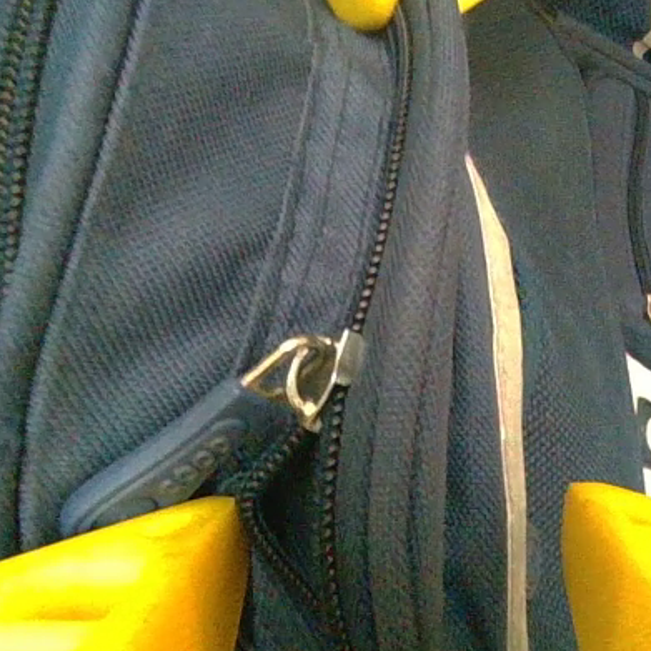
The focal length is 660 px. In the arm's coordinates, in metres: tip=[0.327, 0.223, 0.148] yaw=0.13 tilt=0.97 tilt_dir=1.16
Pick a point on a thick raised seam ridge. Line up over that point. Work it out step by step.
Thick raised seam ridge: at (403, 575)
Where the gripper would land: (400, 522)
Error right in the picture ≈ -0.004 m
Error up in the picture ≈ -0.007 m
Picture right, in the arm's axes = (cos(yaw), sin(yaw)) = (cos(0.13), sin(0.13)) = (0.992, 0.130)
Picture up, in the arm's axes = (-sin(yaw), cos(yaw)) = (-0.130, 0.992)
Move = error right × picture right + error up × picture up = -0.004 × (0.992, 0.130) + (-0.007) × (-0.130, 0.992) = (-0.003, -0.007) m
New position = tip + move = (0.327, 0.223) + (-0.003, -0.007) = (0.324, 0.216) m
Length of the move = √((-0.003)² + (-0.007)²) = 0.008 m
Lined up before the move (within 0.02 m)? 0.008 < 0.02, so yes
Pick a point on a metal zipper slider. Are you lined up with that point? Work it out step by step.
Metal zipper slider: at (305, 375)
Where the gripper would land: (400, 522)
Error right in the picture ≈ -0.017 m
Error up in the picture ≈ 0.019 m
Picture right, in the arm's axes = (cos(yaw), sin(yaw)) = (cos(0.13), sin(0.13)) = (0.992, 0.130)
Picture up, in the arm's axes = (-sin(yaw), cos(yaw)) = (-0.130, 0.992)
Move = error right × picture right + error up × picture up = -0.017 × (0.992, 0.130) + 0.019 × (-0.130, 0.992) = (-0.019, 0.017) m
New position = tip + move = (0.327, 0.223) + (-0.019, 0.017) = (0.308, 0.240) m
Length of the move = √((-0.019)² + 0.017²) = 0.025 m
Lined up (within 0.02 m)? 0.025 ≥ 0.02, so no
